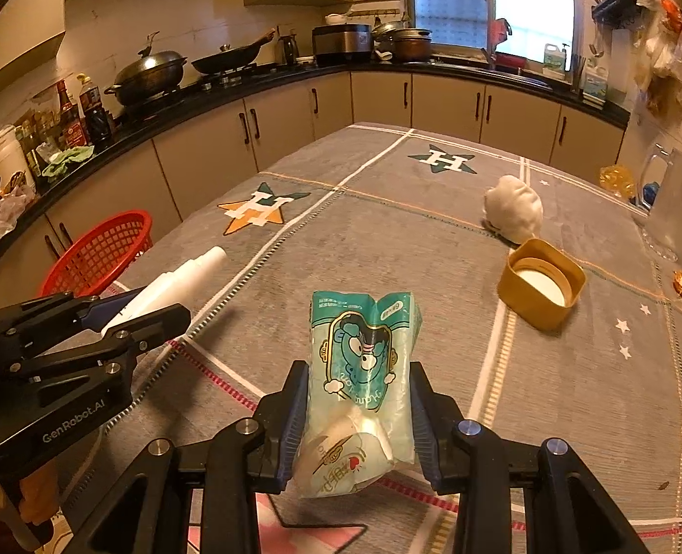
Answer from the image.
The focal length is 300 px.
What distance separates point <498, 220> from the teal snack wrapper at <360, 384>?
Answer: about 0.231 meters
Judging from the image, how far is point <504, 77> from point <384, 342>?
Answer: about 1.507 meters
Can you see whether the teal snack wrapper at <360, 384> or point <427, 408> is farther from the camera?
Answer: the teal snack wrapper at <360, 384>
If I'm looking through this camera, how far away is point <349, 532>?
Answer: about 0.109 meters
